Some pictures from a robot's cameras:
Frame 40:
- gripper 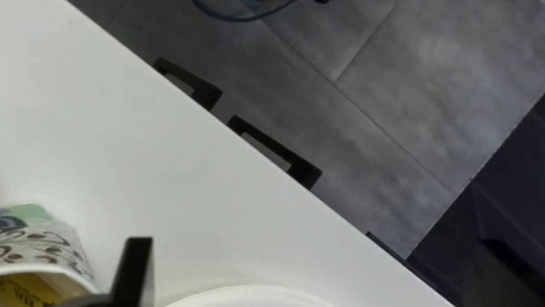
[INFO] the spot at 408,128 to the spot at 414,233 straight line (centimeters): 26.8
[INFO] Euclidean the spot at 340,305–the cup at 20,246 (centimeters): 23.0
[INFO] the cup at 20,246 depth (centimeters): 22.2
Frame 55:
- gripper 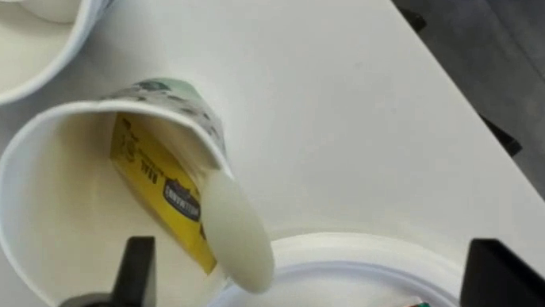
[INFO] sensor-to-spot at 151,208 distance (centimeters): 24.2
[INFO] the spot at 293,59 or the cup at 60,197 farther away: spot at 293,59
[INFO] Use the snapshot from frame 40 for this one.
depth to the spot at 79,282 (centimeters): 21.5
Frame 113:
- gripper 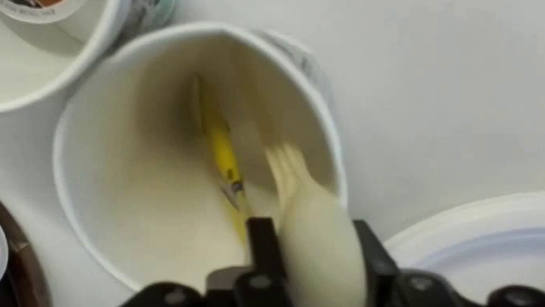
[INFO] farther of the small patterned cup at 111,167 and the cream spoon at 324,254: small patterned cup
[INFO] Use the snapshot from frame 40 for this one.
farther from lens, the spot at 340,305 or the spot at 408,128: spot at 408,128
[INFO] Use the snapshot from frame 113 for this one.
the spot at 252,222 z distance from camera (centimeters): 16.2
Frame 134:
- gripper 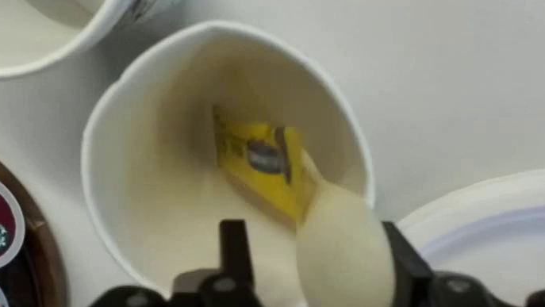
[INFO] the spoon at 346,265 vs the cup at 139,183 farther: cup
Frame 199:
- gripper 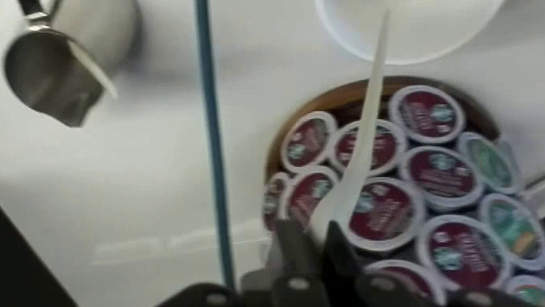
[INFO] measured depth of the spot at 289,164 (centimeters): 43.8
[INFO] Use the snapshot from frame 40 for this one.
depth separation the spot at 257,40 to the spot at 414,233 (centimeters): 26.4
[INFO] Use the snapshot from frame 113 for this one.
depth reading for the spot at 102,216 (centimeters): 17.6
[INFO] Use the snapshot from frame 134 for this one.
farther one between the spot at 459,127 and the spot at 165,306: spot at 459,127
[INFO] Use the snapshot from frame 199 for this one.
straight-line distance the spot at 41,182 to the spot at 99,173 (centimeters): 6.4
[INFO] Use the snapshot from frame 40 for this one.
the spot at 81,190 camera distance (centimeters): 30.8
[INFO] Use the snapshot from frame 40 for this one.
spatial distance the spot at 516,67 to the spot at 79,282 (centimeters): 140.8
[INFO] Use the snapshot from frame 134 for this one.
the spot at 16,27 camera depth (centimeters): 19.9
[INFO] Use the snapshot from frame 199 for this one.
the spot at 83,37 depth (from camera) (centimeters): 35.6
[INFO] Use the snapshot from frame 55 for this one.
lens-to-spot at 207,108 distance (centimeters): 27.1
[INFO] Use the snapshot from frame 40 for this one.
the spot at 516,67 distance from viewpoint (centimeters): 144.9
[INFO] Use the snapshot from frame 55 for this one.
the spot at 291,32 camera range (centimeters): 28.4
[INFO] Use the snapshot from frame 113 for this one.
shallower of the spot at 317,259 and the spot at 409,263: spot at 317,259
